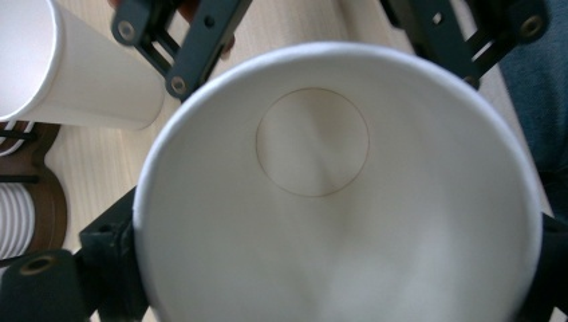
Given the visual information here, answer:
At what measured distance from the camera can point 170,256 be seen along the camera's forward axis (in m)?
0.07

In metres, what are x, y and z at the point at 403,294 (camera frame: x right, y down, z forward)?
(0.034, 0.037, 0.081)

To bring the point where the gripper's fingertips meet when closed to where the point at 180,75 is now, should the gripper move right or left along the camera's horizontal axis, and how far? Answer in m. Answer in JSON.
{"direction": "left", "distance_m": 0.043}

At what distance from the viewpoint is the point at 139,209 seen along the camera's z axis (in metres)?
0.06

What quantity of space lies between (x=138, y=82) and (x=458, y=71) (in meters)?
0.20

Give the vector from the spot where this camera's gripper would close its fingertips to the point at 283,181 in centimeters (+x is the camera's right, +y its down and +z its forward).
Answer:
(-1.0, 0.3, 3.8)

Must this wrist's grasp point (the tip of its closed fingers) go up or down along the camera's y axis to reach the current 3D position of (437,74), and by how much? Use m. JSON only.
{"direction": "up", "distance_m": 0.022}

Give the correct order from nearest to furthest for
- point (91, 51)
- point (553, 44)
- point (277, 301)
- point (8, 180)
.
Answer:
point (277, 301)
point (91, 51)
point (553, 44)
point (8, 180)

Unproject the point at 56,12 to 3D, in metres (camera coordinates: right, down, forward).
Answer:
(-0.115, -0.075, 0.146)

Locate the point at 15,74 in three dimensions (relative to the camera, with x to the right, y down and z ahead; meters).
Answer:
(-0.161, -0.052, 0.173)

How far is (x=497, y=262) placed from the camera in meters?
0.06

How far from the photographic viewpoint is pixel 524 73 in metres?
0.21

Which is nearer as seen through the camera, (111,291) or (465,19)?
(111,291)

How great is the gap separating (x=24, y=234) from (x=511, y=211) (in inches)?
12.56

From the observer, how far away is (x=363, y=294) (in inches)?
3.49

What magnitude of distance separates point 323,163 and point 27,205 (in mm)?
258

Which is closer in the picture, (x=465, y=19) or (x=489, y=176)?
(x=489, y=176)

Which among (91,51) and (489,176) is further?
(91,51)

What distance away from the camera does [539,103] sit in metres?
0.21

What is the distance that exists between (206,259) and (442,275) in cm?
6.2

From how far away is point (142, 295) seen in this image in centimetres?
6.4

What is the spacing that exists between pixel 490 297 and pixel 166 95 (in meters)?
0.23

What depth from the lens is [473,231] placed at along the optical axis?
0.07 m

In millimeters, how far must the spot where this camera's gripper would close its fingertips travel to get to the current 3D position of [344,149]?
36

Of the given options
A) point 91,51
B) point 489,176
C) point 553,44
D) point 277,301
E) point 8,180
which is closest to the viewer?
point 489,176

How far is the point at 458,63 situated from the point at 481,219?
37 millimetres

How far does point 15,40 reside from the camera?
0.559ft
